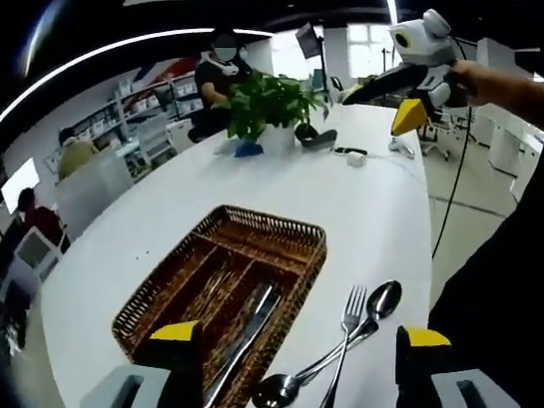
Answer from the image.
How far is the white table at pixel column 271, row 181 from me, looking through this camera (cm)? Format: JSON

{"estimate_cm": 61.8}

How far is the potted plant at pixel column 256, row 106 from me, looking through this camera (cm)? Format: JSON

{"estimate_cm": 64.0}

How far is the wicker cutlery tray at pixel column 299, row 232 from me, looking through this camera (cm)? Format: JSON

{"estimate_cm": 37.3}

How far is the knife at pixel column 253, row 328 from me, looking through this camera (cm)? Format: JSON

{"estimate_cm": 25.5}

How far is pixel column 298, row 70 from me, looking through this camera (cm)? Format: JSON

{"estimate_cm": 474.8}

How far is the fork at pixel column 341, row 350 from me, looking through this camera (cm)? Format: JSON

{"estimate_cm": 21.2}

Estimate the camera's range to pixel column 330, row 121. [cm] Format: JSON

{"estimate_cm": 112.6}

